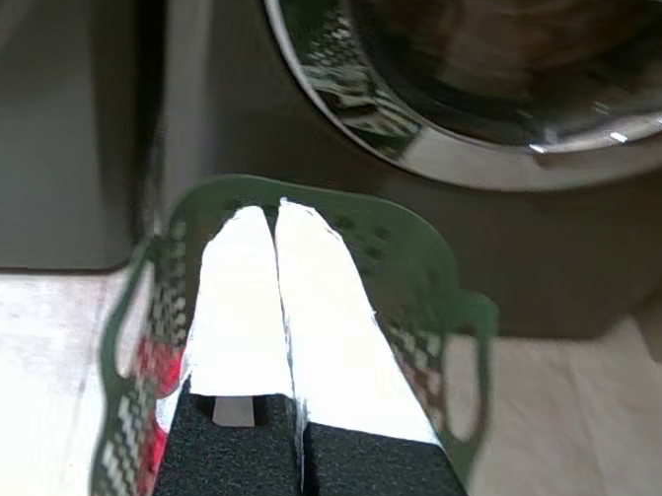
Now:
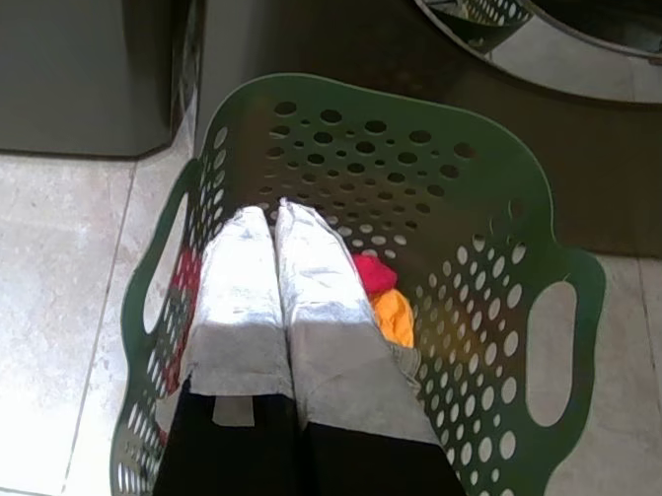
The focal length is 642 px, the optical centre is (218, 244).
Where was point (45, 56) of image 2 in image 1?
[31, 179]
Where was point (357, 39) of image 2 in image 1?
[289, 152]
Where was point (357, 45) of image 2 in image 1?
[289, 157]
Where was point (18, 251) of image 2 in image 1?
[0, 356]
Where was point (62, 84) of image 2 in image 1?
[45, 203]
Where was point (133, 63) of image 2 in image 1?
[106, 183]
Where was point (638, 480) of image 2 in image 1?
out of view
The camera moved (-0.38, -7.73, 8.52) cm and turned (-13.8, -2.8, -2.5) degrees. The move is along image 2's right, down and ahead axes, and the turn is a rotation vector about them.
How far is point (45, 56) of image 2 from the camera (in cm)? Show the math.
In image 1: (31, 179)
Lens distortion: small
Corrected for the turn = (31, 179) rotated by (13.8, 2.8, 2.5) degrees = (62, 10)
Parallax in y = 10 - 56 = -46 px
Pixels from centre = 10 - 244 = -234 px
Depth = (focal length * move down - pixels from centre * move ahead) / parallax = (642 * (-7.73) - (-234) * 8.52) / (-46) = (-4962.66 - (-1993.68)) / (-46) = -2968.98 / (-46) = 64.5 cm
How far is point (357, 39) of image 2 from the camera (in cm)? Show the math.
In image 1: (289, 152)
Lens distortion: small
Corrected for the turn = (289, 152) rotated by (13.8, 2.8, 2.5) degrees = (335, -12)
Parallax in y = -12 - 39 = -51 px
Pixels from centre = -12 - 244 = -256 px
Depth = (focal length * move down - pixels from centre * move ahead) / parallax = (642 * (-7.73) - (-256) * 8.52) / (-51) = (-4962.66 - (-2181.12)) / (-51) = -2781.54 / (-51) = 54.5 cm
